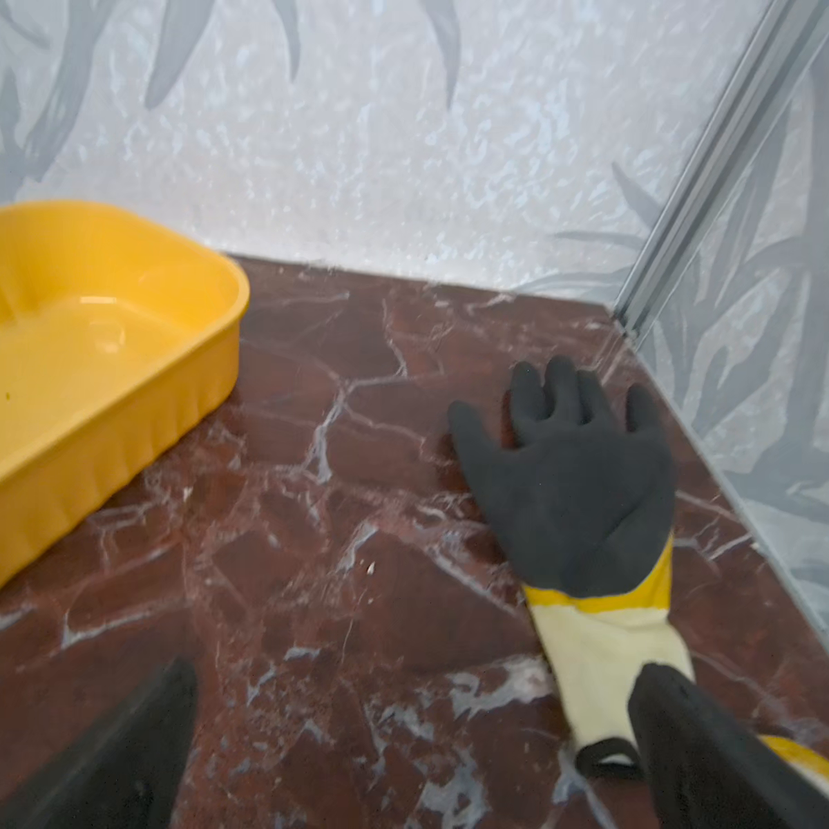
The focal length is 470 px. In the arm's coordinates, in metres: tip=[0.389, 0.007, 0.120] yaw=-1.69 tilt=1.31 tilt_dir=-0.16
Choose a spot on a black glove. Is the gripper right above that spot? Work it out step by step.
Black glove: at (566, 488)
Going straight down, the gripper lands at: (366, 810)
Error right in the image ≈ 0.099 m
Error up in the image ≈ 0.133 m
Image right, in the arm's axes = (cos(yaw), sin(yaw)) = (cos(-1.69), sin(-1.69)) = (-0.119, -0.993)
Image up, in the arm's axes = (-sin(yaw), cos(yaw)) = (0.993, -0.119)
Move = error right × image right + error up × image up = 0.099 × (-0.119, -0.993) + 0.133 × (0.993, -0.119) = (0.120, -0.114) m
Target = tip + move = (0.389, 0.007) + (0.120, -0.114) = (0.509, -0.107) m
Length of the move = √(0.120² + (-0.114)²) = 0.166 m
Lined up (within 0.02 m)? 0.166 ≥ 0.02, so no
